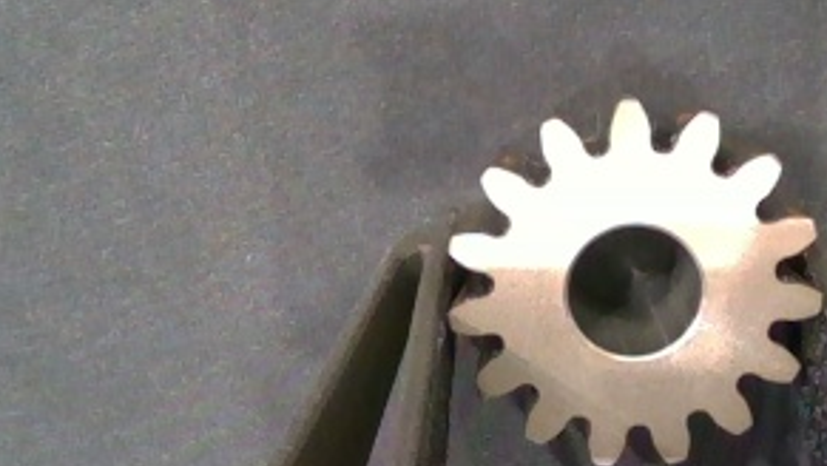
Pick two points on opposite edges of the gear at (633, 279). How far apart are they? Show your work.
Actual span: about 3.6 cm
Opposite edges: (626, 100), (640, 424)
Span in the image = sqrt((640 - 626)^2 + (424 - 100)^2) = 324 px
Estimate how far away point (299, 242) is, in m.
0.127
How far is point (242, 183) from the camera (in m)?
0.125
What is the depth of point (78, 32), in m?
0.120
